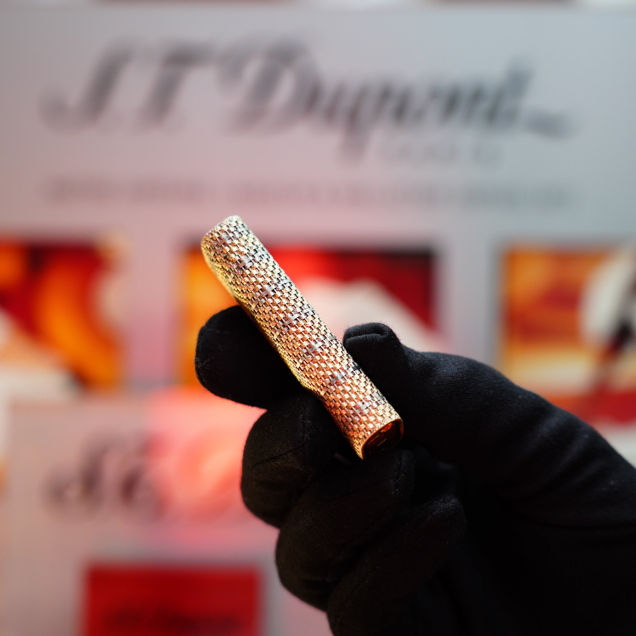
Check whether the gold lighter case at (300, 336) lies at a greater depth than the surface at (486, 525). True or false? false
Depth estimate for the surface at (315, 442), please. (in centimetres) 18.1 cm
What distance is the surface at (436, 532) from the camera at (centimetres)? 18.5 cm
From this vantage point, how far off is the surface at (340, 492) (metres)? 0.187 m
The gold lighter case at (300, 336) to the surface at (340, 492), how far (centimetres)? 3.8 cm
